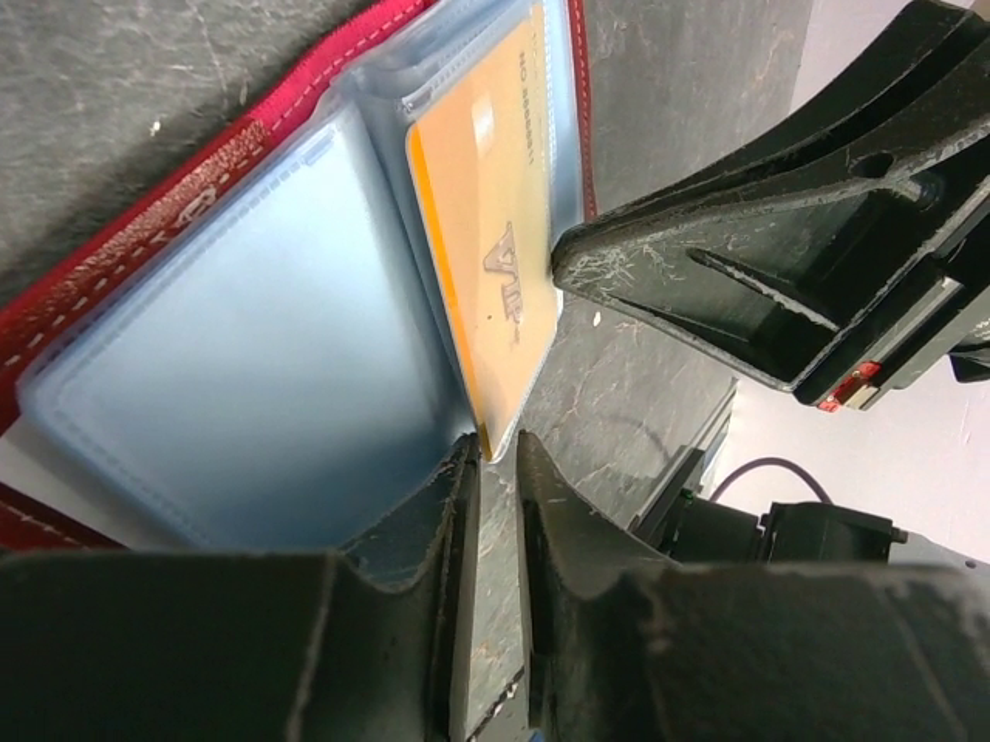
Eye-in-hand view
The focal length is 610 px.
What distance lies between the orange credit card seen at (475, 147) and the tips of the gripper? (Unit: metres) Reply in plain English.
approx 0.072 m
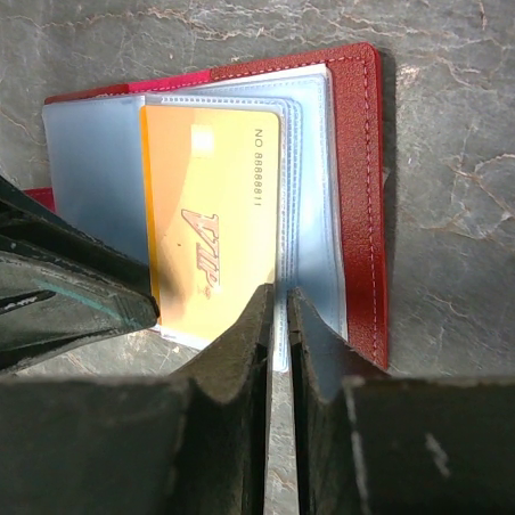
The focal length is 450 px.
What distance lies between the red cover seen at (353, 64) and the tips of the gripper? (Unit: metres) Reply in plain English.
approx 0.075 m
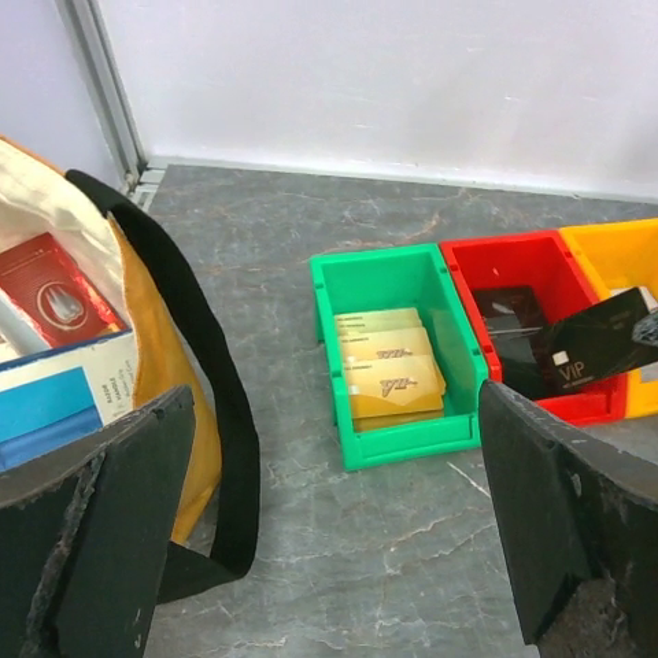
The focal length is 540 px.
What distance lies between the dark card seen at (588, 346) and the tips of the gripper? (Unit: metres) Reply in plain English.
approx 0.347 m
